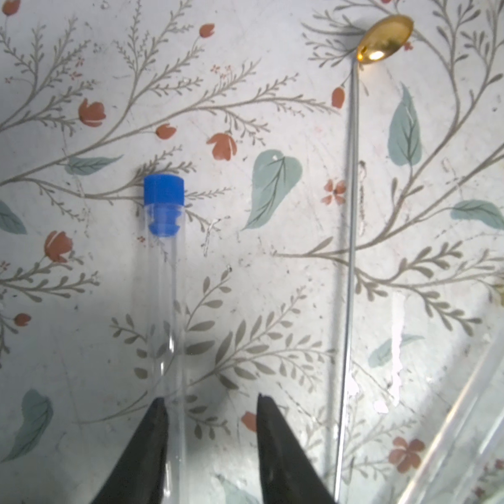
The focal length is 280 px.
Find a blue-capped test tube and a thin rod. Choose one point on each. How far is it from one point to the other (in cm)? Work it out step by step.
Blue-capped test tube: pixel (171, 316), depth: about 11.4 cm
Thin rod: pixel (353, 156), depth: about 11.8 cm
Difference in the image plane: about 9.7 cm
Depth difference = 11.8 - 11.4 = 0.4 cm
Straight-line distance = sqrt(difference in the image plane^2 + depth difference^2) = sqrt(9.7^2 + 0.4^2) = 9.7 cm
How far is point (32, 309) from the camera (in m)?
0.11
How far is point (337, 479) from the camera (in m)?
0.11
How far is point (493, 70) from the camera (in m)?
0.12
